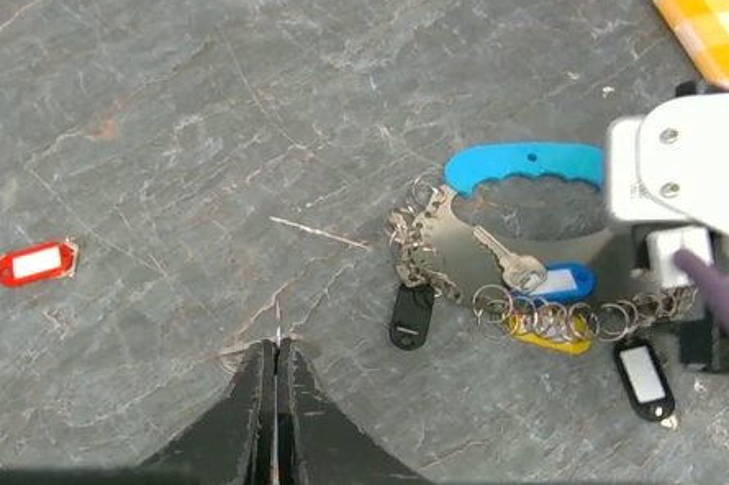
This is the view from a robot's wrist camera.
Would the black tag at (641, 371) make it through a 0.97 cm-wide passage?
nope
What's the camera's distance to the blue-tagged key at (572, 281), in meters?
0.384
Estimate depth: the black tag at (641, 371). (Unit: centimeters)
36.1
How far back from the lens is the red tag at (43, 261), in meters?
0.402
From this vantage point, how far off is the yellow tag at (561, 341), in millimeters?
373
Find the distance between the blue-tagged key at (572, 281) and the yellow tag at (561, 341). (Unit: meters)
0.039
